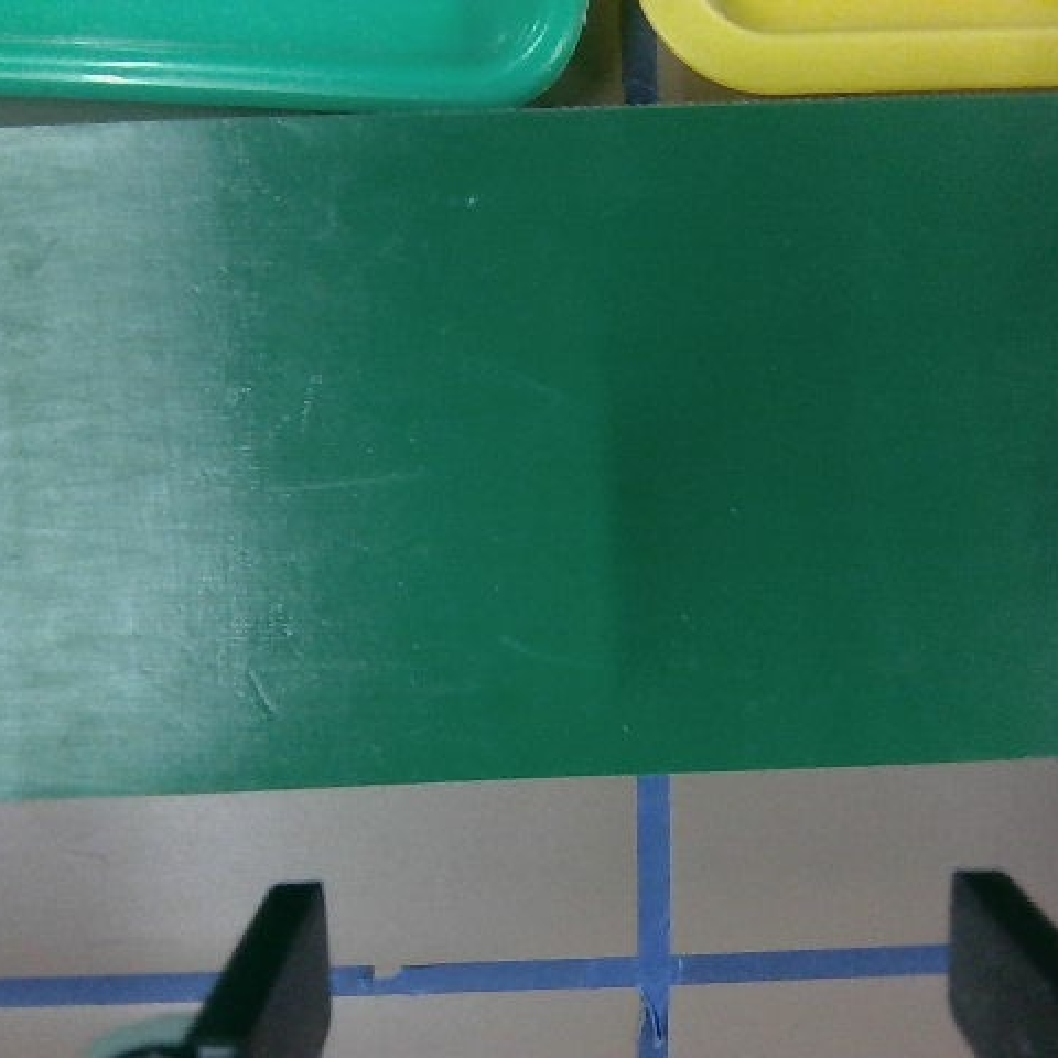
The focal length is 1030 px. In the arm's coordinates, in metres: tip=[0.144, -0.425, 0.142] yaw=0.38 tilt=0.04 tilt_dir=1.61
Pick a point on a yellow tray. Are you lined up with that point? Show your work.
Yellow tray: pixel (759, 45)
Going straight down, the gripper lands at: (603, 753)
Error right in the picture ≈ 0.044 m
Error up in the picture ≈ 0.171 m
Picture right, in the arm's axes = (cos(yaw), sin(yaw)) = (cos(0.38), sin(0.38)) = (0.929, 0.371)
Picture up, in the arm's axes = (-sin(yaw), cos(yaw)) = (-0.371, 0.929)
Move = error right · picture right + error up · picture up = 0.044 · (0.929, 0.371) + 0.171 · (-0.371, 0.929) = (-0.023, 0.175) m
New position = tip + move = (0.144, -0.425) + (-0.023, 0.175) = (0.121, -0.250) m
Length of the move = √((-0.023)² + 0.175²) = 0.177 m
Lined up (within 0.02 m)? 0.177 ≥ 0.02, so no
